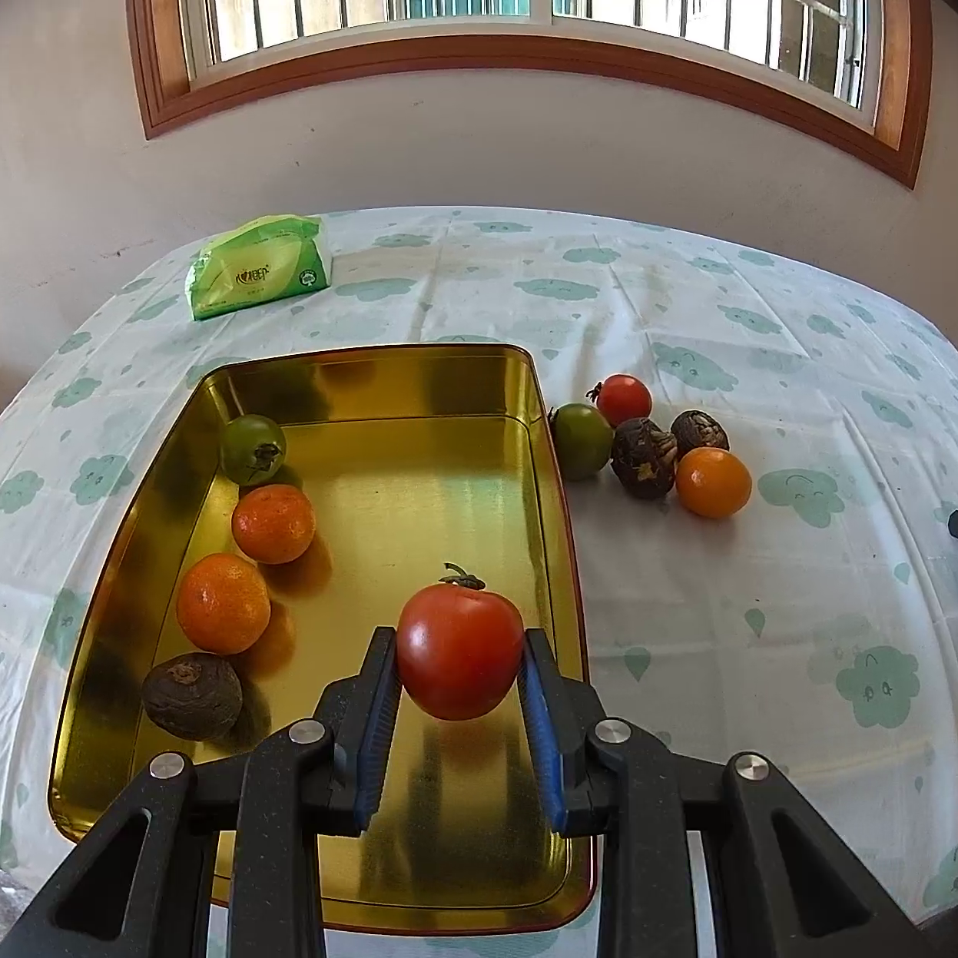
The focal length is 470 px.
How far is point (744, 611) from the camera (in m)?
0.184
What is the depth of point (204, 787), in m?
0.064
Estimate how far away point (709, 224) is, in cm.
64.5
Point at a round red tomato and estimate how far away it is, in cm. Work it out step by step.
Pixel: (461, 651)
Endpoints: (418, 705), (494, 591)
Size in the image = √((494 - 418)² + (705 - 591)²) = 137 px
Real size ≈ 3.3 cm
Distance from the camera = focal length × real size / size in the image = 470 × 3.3 / 137 = 11.3 cm
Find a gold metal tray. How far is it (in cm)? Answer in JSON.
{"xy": [388, 384], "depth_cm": 23.9}
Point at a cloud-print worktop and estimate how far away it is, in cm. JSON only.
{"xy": [772, 614], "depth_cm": 18.1}
